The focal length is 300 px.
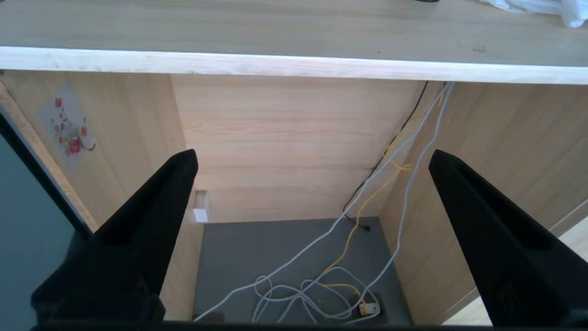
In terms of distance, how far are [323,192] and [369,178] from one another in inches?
6.97

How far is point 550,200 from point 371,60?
551 mm

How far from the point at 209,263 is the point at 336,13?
3.281 ft

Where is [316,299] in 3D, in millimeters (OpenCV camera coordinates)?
(68, 432, 1083)

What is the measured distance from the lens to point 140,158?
0.573 m

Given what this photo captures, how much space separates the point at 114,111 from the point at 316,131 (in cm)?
58.6

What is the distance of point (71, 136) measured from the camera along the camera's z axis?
0.372m

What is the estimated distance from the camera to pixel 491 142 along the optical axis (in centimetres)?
72.2

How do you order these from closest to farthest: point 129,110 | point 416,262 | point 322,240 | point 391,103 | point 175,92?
point 129,110
point 175,92
point 391,103
point 416,262
point 322,240

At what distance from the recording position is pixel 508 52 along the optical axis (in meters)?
0.315

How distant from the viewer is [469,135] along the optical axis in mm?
786

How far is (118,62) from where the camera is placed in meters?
0.252

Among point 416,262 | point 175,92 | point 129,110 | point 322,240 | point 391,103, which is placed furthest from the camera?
point 322,240

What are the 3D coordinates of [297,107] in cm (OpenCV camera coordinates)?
(0.1, -19.5, 87.1)

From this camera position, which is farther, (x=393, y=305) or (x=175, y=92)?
(x=393, y=305)

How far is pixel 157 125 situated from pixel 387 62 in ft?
1.787

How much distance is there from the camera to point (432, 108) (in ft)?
2.910

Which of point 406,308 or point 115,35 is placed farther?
point 406,308

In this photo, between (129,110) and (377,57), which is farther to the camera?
(129,110)

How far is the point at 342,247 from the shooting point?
3.960 ft

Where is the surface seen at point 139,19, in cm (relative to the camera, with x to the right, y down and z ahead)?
(-15.2, -15.1, 29.2)

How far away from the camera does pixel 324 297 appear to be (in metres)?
1.088

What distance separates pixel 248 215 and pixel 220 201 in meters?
0.138
